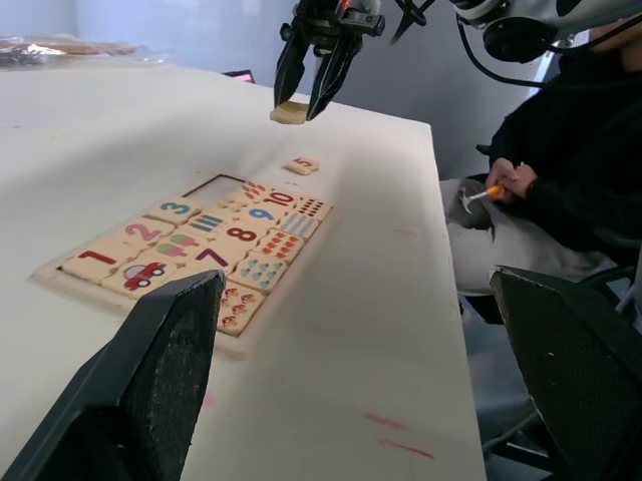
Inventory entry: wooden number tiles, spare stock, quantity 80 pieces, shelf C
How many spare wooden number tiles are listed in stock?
80 pieces

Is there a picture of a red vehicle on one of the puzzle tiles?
Yes, one of the tiles shows a red vehicle.

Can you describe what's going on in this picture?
A robot gripper holds a small wooden piece above a white table with a wooden number puzzle on it, while a person sits off to the right.

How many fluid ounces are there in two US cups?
Two US cups hold 16 US fluid ounces.

Let me know whether the person at [562, 179] is farther from the camera than 60 centimetres.
Yes.

Determine whether the spot at pixel [267, 373] is positioned at a distance of less than 40 centimetres from the camera.
Yes.

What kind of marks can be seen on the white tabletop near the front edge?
There are a few short reddish-pink streaks on the white surface.

